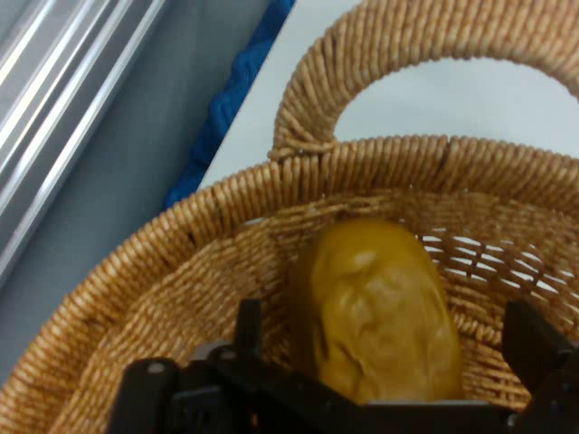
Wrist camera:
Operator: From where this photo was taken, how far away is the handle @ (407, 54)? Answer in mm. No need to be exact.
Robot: 143
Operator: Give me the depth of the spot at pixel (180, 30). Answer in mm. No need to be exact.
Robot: 559
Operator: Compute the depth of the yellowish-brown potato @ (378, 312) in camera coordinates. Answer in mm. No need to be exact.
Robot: 168
